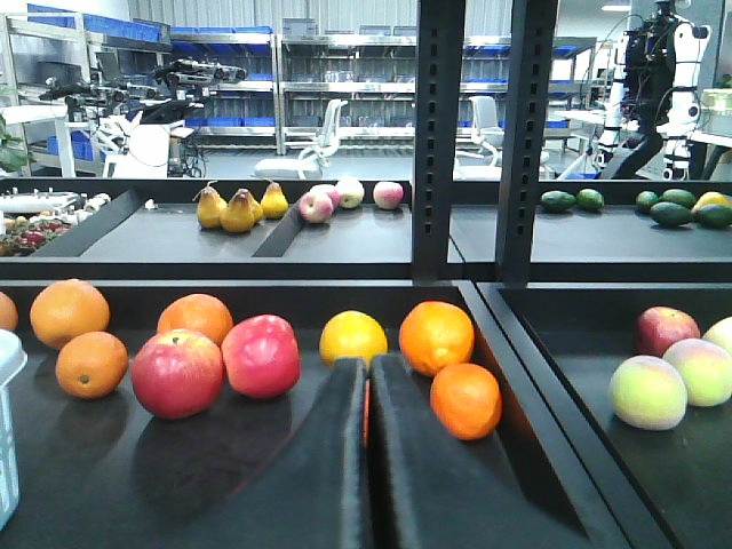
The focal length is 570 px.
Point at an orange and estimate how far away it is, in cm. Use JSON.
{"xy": [466, 400], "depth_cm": 55.7}
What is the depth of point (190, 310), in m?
0.698
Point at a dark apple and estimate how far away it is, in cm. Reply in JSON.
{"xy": [661, 326], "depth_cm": 73.7}
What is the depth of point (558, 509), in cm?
43.3
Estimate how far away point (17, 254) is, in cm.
114.9
